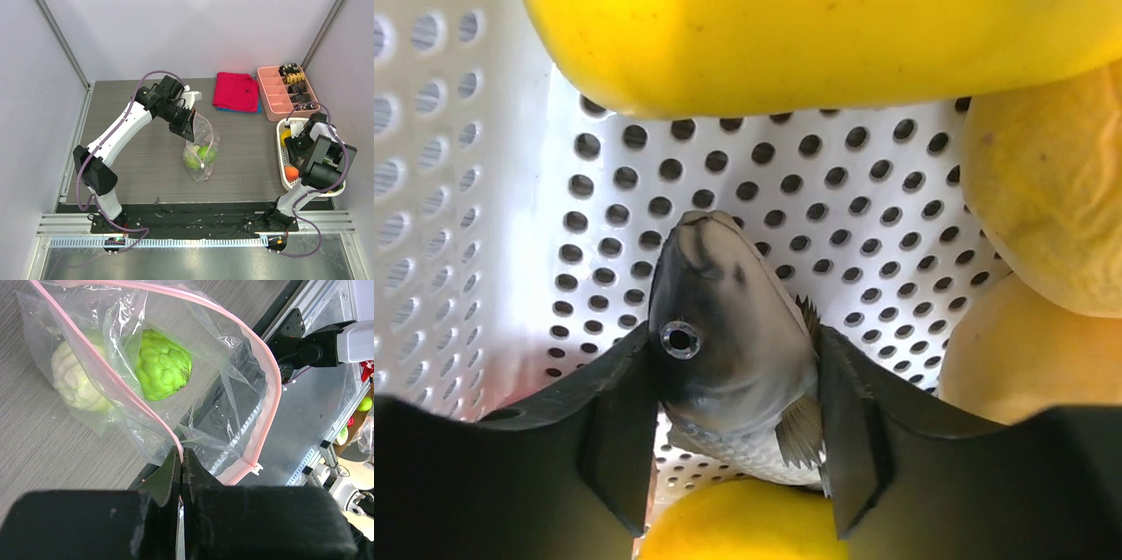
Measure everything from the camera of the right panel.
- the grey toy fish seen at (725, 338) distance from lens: 11 cm.
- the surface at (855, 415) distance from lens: 10 cm.
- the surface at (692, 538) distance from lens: 20 cm.
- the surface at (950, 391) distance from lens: 13 cm.
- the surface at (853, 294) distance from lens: 15 cm.
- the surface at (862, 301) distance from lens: 16 cm.
